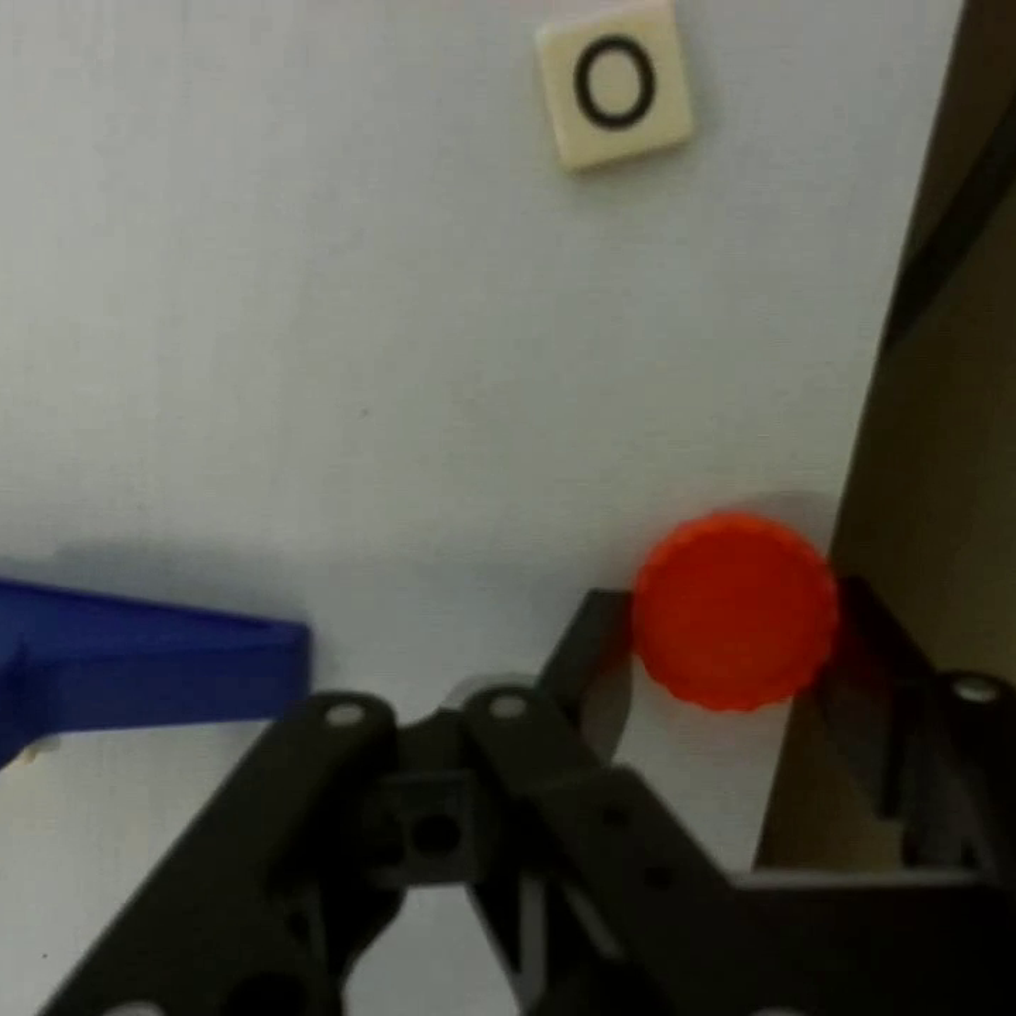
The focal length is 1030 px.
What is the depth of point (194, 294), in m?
0.155
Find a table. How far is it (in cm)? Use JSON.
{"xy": [335, 352], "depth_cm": 15.7}
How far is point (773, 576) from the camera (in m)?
0.155
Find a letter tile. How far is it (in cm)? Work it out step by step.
Pixel: (618, 86)
Endpoints: (545, 102), (686, 66)
Apparent size = sqrt((686 - 545)^2 + (102 - 66)^2) = 146 px
Physical size: about 1.9 cm
Distance = focal length * physical size / apparent size = 1030 * 1.9 / 146 = 13.4 cm
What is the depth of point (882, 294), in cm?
15.1
